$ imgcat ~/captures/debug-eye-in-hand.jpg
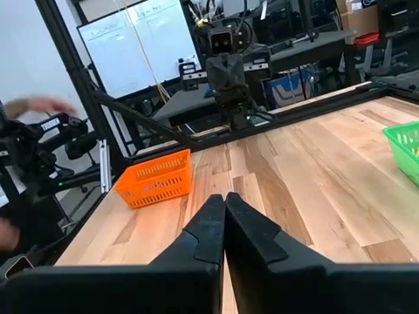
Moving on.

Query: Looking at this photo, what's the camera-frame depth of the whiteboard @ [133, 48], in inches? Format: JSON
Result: {"value_in": 114.5}
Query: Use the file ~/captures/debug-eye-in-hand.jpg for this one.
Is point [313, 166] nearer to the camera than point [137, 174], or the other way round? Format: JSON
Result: {"value": "point [313, 166]"}
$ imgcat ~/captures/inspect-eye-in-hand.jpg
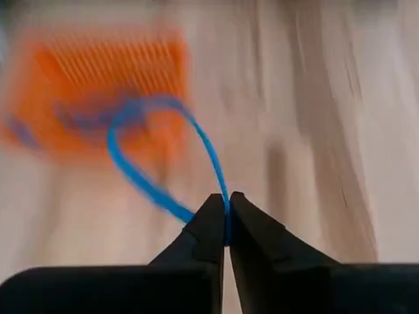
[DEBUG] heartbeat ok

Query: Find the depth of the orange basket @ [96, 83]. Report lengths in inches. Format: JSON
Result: {"value_in": 11.6}
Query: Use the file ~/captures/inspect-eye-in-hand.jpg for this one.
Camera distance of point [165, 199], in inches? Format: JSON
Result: {"value_in": 9.9}
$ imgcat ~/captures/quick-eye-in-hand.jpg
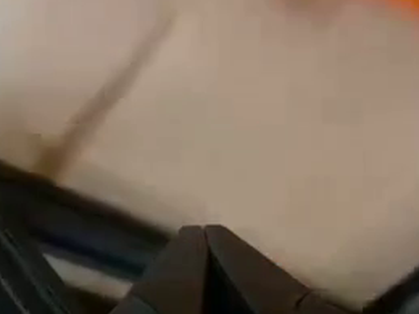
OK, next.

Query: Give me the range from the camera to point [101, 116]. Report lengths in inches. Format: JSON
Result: {"value_in": 7.5}
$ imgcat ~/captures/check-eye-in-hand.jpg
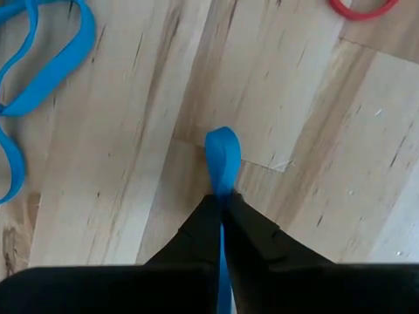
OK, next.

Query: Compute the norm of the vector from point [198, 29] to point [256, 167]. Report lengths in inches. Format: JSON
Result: {"value_in": 2.0}
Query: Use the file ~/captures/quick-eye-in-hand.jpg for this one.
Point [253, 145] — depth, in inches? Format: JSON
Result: {"value_in": 8.3}
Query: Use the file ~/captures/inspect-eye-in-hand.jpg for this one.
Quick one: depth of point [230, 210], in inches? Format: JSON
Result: {"value_in": 3.6}
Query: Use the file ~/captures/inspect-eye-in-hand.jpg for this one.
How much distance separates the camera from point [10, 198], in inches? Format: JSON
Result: {"value_in": 10.0}
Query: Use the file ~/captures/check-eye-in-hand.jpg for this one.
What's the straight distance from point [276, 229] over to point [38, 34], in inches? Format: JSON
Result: {"value_in": 3.8}
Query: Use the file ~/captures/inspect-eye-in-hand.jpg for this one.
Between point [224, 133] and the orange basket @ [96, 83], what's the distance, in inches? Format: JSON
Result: {"value_in": 5.8}
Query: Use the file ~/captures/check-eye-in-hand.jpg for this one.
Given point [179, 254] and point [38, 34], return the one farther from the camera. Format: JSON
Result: {"value": "point [38, 34]"}
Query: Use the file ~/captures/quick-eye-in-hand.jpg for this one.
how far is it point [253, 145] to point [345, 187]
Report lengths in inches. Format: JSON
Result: {"value_in": 2.0}
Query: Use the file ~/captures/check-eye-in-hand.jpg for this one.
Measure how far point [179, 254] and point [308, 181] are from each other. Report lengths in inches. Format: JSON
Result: {"value_in": 2.4}
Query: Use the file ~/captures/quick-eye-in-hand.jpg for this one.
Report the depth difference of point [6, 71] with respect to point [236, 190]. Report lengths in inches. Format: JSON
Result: {"value_in": -2.1}
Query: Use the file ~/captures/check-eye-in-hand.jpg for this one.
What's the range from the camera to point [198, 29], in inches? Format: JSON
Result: {"value_in": 3.6}
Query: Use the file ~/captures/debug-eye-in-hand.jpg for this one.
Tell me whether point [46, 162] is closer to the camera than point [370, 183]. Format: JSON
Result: {"value": false}
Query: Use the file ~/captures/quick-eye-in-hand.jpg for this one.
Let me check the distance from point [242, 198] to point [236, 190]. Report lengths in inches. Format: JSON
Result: {"value_in": 0.2}
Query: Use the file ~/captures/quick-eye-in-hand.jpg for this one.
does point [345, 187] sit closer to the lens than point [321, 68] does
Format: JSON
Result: {"value": false}
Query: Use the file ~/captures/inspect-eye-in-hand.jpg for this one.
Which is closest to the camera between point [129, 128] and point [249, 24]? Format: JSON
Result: {"value": "point [129, 128]"}
